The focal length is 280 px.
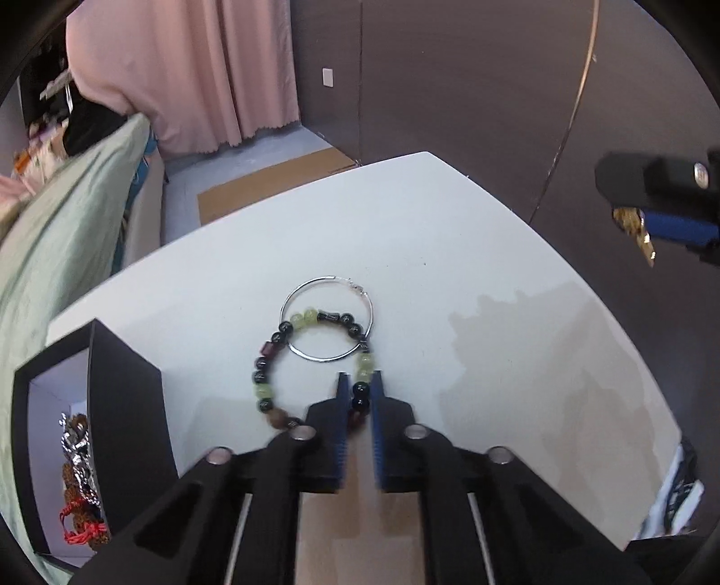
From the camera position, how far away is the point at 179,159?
3.693ft

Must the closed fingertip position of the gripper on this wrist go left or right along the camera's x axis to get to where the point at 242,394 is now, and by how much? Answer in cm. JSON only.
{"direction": "left", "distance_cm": 5.5}

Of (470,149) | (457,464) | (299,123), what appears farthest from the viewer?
(299,123)

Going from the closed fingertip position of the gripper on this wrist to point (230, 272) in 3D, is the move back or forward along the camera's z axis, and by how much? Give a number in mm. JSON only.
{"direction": "forward", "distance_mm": 27}

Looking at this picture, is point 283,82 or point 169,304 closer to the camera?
point 169,304

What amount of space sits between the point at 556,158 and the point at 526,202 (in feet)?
0.440

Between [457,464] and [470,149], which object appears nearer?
[457,464]

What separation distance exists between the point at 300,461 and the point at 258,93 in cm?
159.0

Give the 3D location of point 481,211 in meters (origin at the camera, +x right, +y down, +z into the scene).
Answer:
(0.093, -0.074, 0.187)

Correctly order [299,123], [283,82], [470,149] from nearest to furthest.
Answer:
1. [470,149]
2. [283,82]
3. [299,123]

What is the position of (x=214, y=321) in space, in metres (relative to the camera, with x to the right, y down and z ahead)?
(-0.081, 0.007, 0.139)

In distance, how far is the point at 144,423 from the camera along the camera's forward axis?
0.297 feet

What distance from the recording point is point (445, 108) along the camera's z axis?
545 mm

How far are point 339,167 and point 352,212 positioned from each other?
102.8 centimetres

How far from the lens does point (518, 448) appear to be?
0.100 meters

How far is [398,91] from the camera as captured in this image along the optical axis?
0.641 m

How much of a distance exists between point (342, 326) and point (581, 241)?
54.6 centimetres

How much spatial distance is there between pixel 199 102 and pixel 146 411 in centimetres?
149.7

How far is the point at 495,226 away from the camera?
0.583 feet

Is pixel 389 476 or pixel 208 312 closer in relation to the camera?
pixel 389 476

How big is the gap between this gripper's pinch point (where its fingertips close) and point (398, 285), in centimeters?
5.6

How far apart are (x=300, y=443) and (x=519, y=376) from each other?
0.109 metres

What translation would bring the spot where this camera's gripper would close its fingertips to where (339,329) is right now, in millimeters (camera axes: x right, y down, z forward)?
(-10, -24, 5)

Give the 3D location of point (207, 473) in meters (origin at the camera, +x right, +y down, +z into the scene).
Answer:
(-0.041, 0.044, 0.056)

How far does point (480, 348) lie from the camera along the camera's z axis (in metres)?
0.129

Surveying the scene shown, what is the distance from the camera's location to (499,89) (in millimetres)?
386

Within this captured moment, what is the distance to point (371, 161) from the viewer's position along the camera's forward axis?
97.7 cm
